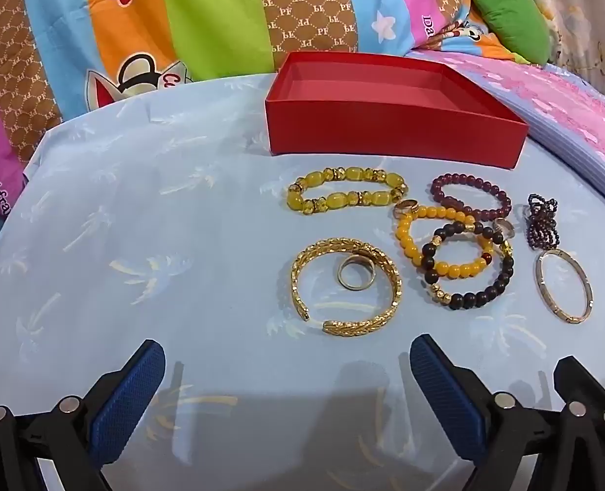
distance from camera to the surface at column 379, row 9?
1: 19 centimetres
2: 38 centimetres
2: 38 centimetres
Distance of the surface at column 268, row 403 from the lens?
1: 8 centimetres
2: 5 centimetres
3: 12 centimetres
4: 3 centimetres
3: 12 centimetres
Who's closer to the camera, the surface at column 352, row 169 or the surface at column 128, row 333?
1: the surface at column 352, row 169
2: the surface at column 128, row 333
2: the surface at column 128, row 333
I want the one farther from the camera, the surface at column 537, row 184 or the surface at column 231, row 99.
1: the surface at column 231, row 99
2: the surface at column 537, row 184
1: the surface at column 231, row 99
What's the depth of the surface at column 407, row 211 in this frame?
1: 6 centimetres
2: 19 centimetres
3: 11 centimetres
2: 19 centimetres
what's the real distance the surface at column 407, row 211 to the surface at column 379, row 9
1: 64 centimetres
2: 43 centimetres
2: 43 centimetres
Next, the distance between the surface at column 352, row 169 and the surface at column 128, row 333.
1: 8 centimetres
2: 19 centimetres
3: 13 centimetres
2: 19 centimetres
